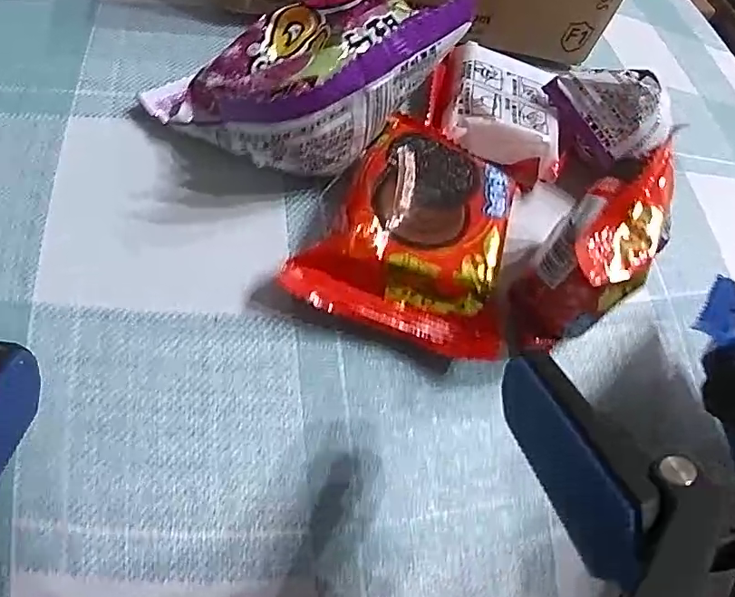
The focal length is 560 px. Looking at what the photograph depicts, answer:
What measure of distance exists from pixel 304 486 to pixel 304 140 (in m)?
0.10

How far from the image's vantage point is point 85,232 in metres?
0.16

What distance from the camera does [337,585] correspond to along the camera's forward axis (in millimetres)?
140

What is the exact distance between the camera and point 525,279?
190 mm

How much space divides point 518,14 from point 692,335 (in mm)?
174

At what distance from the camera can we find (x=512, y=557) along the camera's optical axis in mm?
159

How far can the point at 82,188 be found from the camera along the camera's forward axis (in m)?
0.16

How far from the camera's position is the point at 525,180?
229 mm

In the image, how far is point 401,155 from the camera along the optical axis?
6.98 inches

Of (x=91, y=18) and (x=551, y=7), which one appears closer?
(x=91, y=18)

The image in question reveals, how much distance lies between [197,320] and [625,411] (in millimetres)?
159

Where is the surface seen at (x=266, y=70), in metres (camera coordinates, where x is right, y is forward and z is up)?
(-0.029, 0.154, 0.068)

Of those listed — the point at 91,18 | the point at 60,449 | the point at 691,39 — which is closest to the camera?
the point at 60,449

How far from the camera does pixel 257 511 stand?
0.468 ft

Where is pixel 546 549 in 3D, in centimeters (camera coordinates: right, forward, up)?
(6.0, 16.3, -8.3)

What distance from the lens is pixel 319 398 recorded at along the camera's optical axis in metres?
0.16

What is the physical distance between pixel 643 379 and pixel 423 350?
0.325 feet

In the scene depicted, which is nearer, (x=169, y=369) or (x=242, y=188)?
(x=169, y=369)

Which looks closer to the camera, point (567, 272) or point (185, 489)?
point (185, 489)

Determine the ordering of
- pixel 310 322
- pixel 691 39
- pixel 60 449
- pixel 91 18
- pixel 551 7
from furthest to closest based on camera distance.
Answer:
pixel 691 39 > pixel 551 7 > pixel 91 18 > pixel 310 322 > pixel 60 449

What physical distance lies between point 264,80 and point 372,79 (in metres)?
0.03

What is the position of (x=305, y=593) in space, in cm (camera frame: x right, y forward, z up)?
(-1.3, 13.6, -8.1)

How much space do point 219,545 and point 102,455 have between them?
3.9 centimetres
